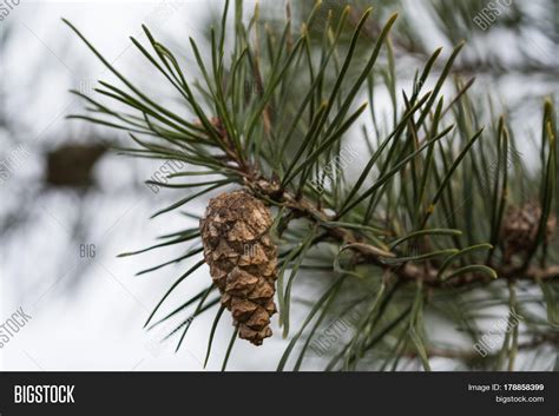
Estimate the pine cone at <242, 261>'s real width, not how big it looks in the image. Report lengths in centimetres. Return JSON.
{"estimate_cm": 2.0}

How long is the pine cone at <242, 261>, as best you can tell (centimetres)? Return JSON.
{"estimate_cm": 4.6}

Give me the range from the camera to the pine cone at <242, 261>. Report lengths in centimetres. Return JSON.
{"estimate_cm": 32.4}

